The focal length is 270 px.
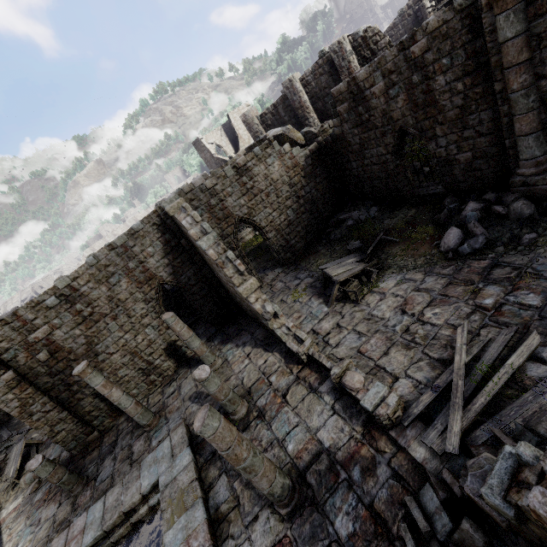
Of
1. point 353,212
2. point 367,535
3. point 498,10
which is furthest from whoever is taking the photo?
point 353,212

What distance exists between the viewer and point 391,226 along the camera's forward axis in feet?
44.1

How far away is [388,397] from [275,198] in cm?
1194

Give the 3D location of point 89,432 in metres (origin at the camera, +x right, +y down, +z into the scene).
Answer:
(-8.82, 7.64, 13.10)

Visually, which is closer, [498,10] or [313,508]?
[313,508]

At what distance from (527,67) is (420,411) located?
944cm

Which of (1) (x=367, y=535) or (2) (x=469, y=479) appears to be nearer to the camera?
(2) (x=469, y=479)

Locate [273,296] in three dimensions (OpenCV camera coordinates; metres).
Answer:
(-0.02, 1.22, 14.73)

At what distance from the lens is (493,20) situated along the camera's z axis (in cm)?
733

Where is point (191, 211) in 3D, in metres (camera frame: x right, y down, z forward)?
(-3.01, -2.26, 9.98)

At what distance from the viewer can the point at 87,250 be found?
177ft

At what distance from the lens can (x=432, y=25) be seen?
862 centimetres

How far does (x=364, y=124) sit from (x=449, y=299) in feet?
30.0

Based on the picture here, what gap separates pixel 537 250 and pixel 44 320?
721 inches

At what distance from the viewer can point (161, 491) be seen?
27.2 ft

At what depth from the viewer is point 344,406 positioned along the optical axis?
752cm

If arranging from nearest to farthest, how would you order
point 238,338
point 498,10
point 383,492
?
point 383,492, point 498,10, point 238,338

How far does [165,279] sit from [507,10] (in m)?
14.9

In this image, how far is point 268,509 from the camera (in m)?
6.47

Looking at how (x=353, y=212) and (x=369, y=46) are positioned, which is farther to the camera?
(x=369, y=46)

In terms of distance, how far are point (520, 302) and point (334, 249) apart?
867 cm

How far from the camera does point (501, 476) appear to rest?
3.46m

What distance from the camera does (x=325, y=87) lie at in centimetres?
2138
